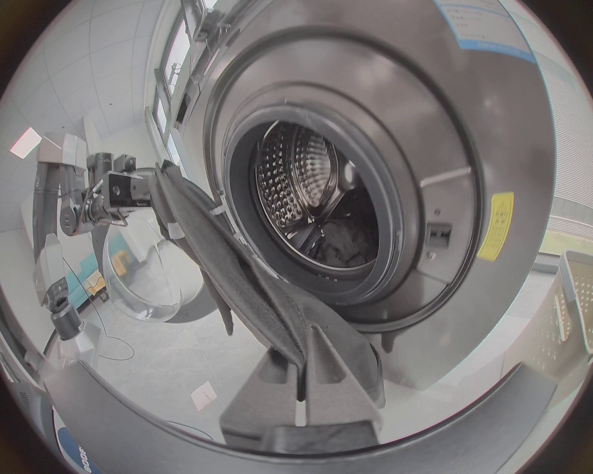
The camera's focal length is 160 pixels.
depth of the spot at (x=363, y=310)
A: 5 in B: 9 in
B
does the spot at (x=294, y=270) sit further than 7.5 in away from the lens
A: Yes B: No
A
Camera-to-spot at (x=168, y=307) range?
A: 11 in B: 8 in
A
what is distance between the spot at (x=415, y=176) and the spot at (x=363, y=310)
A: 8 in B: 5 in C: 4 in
A
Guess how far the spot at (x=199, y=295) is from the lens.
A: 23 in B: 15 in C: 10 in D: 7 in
B
